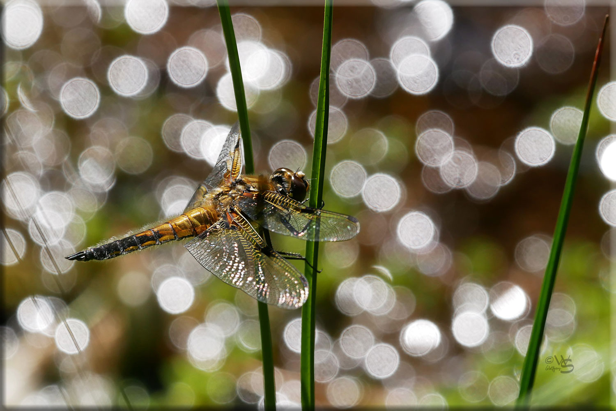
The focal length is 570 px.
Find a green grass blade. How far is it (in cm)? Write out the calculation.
Pixel: (557, 243)
Edges: (520, 407), (606, 15)
Span in the image = √((606 - 520)² + (407 - 15)²) = 401 px
Physical span ≈ 5.7 cm
Distance = focal length · physical span / span in the image = 570 · 5.7 / 401 = 8.1 cm
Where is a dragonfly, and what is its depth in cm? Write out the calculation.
Pixel: (238, 223)
Edges: (68, 255), (359, 226)
Span in the image = √((359 - 68)² + (255 - 226)²) = 292 px
Physical span ≈ 5.3 cm
Distance = focal length · physical span / span in the image = 570 · 5.3 / 292 = 10.3 cm
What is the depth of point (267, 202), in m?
0.106
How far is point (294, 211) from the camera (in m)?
0.104
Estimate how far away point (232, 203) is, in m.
0.106
